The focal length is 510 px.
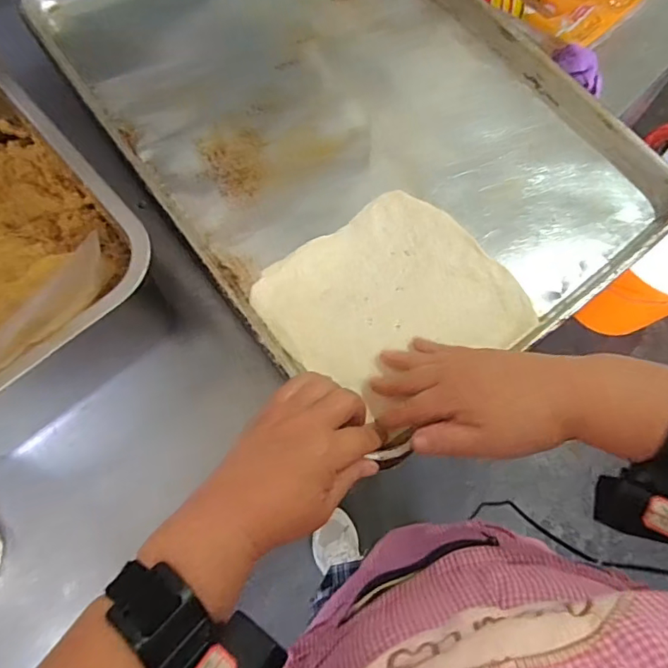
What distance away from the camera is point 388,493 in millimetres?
1280

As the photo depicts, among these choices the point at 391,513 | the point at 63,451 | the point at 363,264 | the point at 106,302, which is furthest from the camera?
the point at 391,513

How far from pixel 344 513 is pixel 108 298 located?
92.3 centimetres

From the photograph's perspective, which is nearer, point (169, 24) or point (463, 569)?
point (463, 569)

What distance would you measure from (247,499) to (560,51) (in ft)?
1.967

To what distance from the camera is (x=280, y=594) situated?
1177 mm

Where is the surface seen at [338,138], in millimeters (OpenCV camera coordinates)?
(5, -197, 498)

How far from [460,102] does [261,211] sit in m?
0.243

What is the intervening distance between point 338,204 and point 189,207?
13.7cm

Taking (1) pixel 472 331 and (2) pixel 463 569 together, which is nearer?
(2) pixel 463 569

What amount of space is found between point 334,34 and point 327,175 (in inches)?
6.94

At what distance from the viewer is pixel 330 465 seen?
1.149 feet

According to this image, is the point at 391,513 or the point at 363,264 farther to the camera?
the point at 391,513

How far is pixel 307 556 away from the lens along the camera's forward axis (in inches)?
47.47

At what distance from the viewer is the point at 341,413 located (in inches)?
14.37

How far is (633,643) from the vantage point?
21.0 cm

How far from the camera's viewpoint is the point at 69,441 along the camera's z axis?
1.701 ft

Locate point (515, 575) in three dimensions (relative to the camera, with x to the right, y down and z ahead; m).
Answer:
(0.121, 0.158, 0.344)

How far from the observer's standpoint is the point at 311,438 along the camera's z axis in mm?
354

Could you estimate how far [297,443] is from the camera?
35.1 centimetres

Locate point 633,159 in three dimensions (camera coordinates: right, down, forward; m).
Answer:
(0.295, -0.171, 0.465)

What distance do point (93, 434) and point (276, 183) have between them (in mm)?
301

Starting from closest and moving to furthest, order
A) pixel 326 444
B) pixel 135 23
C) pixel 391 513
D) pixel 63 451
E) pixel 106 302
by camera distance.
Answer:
pixel 326 444 → pixel 106 302 → pixel 63 451 → pixel 135 23 → pixel 391 513
